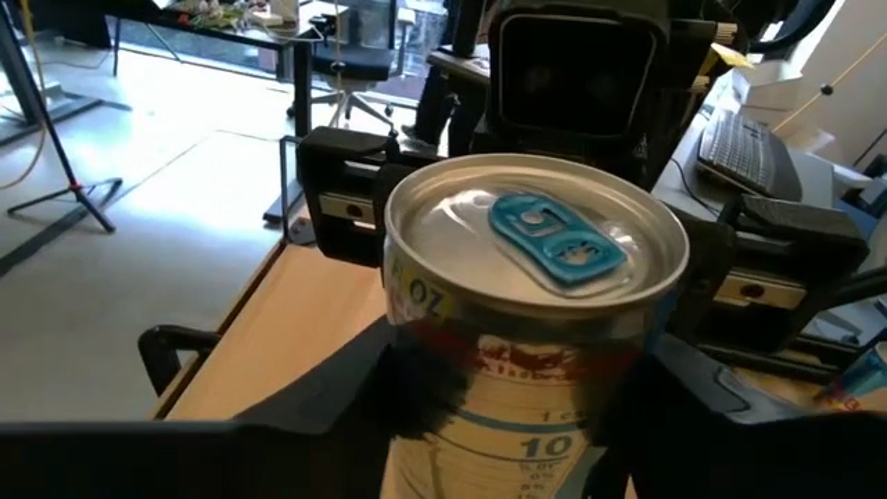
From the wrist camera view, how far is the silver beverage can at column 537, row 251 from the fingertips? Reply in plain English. The gap between the jaw tips and the silver beverage can at column 537, row 251 is about 3.8 cm.
